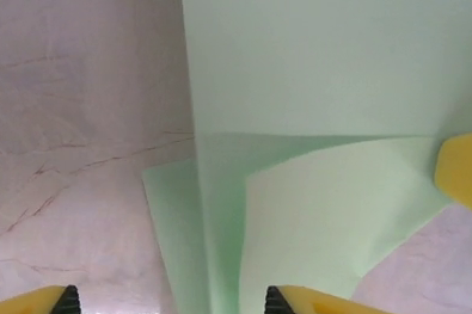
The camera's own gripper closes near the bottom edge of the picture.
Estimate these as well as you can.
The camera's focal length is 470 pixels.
Operator: Is the paper located at (x=330, y=211) positioned to the left or right of the gripper in this frame?
Robot: Right
Operator: Depth of the paper located at (x=330, y=211) from the viewer?
Robot: About 158 mm
